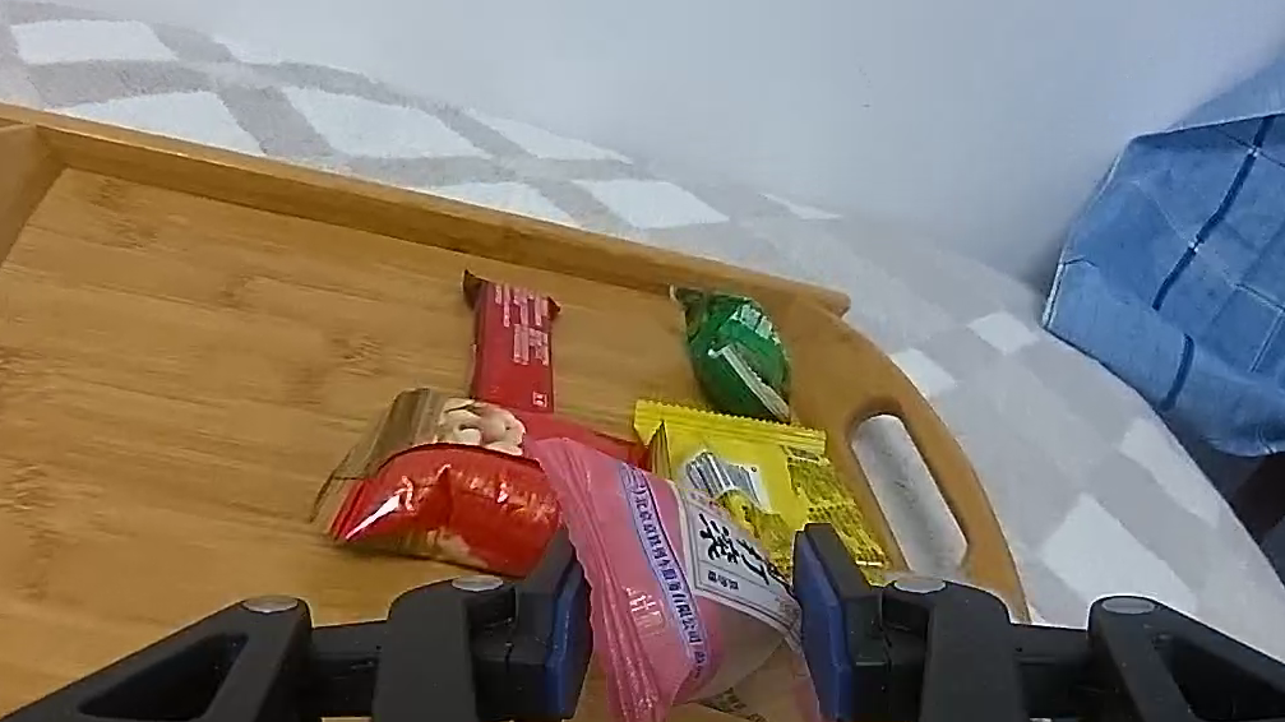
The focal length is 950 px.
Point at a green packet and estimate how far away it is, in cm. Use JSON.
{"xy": [733, 341], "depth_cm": 33.5}
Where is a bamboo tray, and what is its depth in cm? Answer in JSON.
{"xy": [137, 357], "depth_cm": 24.9}
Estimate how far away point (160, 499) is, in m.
0.215
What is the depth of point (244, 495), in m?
0.229
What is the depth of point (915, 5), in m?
0.614
